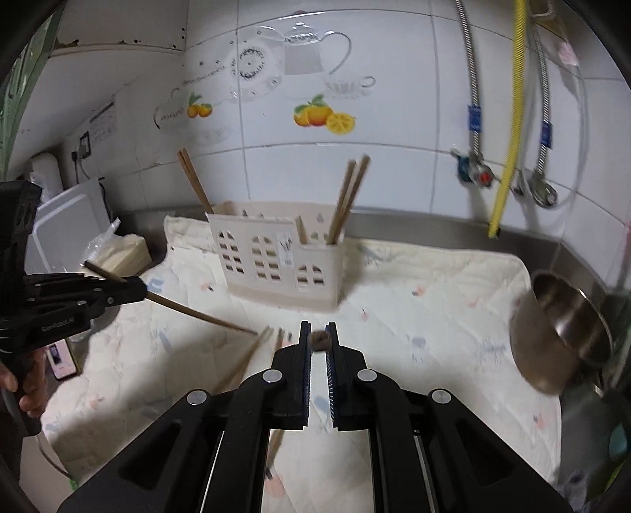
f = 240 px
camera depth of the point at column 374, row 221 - 38.4cm
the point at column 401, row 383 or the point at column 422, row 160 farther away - the point at column 422, row 160
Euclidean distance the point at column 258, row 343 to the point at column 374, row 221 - 25.8cm
